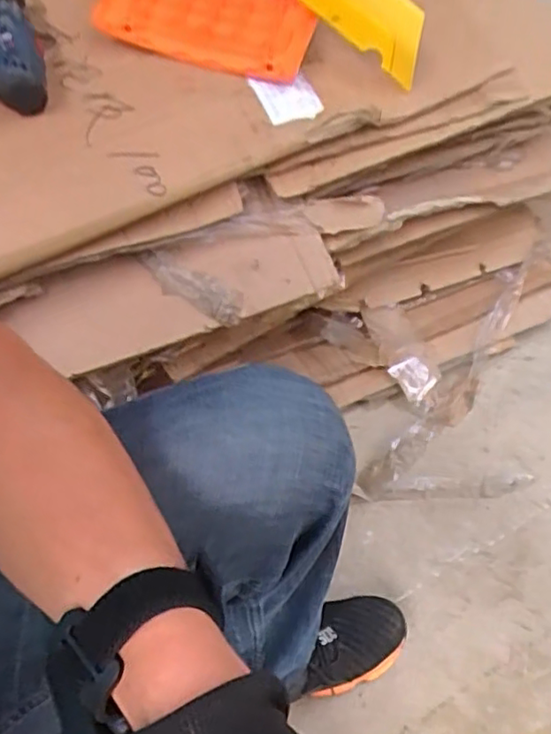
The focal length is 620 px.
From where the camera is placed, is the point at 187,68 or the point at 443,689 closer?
the point at 443,689

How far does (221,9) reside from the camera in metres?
0.884

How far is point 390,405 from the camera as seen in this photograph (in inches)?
36.45

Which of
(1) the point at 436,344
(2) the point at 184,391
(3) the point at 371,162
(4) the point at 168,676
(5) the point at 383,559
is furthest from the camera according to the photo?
(1) the point at 436,344

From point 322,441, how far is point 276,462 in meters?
0.036

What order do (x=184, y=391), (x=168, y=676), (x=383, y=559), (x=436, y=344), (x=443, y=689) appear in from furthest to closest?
1. (x=436, y=344)
2. (x=383, y=559)
3. (x=443, y=689)
4. (x=184, y=391)
5. (x=168, y=676)

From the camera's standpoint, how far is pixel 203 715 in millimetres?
189

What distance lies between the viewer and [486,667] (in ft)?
2.152

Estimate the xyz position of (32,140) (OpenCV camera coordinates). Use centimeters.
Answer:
(-25.9, -23.9, 79.6)

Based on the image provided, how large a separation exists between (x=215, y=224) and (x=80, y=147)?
0.161 meters

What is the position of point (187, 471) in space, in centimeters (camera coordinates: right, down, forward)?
(-4.4, 5.6, 32.2)

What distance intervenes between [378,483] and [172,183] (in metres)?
0.440

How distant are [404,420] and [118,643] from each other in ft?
2.355

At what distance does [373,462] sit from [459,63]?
53.0 centimetres

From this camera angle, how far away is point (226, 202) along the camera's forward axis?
0.807 metres

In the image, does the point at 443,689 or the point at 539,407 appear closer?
the point at 443,689

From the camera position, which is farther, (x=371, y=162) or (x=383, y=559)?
(x=371, y=162)

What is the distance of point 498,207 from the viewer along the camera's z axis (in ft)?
3.006

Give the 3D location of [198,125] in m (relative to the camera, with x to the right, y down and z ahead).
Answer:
(-0.077, -0.261, 0.779)

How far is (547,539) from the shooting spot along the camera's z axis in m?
0.756

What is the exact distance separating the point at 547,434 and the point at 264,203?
0.506 metres

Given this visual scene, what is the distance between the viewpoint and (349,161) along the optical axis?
84.1cm

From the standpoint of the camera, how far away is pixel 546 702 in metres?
0.621
